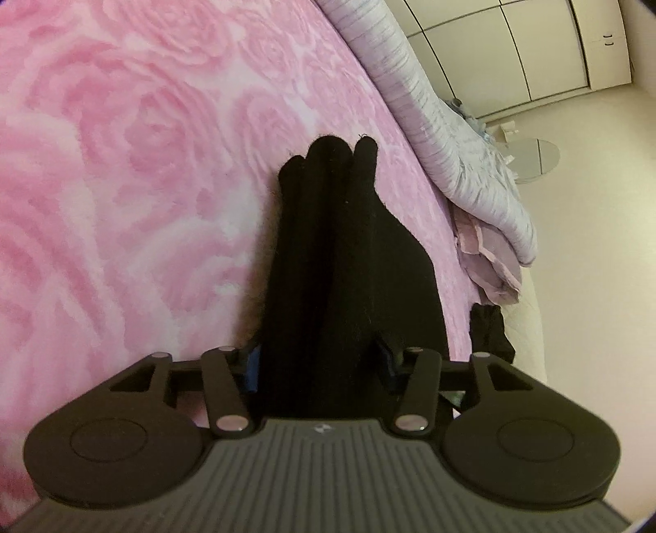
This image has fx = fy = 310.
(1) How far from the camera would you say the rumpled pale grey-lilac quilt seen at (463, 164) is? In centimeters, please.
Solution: 86.0 centimetres
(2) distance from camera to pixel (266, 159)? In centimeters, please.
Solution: 20.4 centimetres
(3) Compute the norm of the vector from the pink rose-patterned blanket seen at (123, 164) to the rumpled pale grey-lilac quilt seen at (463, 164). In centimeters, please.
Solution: 96.3 centimetres
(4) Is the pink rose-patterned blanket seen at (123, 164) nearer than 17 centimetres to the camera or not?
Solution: Yes
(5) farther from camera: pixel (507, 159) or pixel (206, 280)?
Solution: Pixel (507, 159)
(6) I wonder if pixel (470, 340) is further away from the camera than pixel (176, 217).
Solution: Yes
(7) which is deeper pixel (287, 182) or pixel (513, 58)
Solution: Pixel (513, 58)
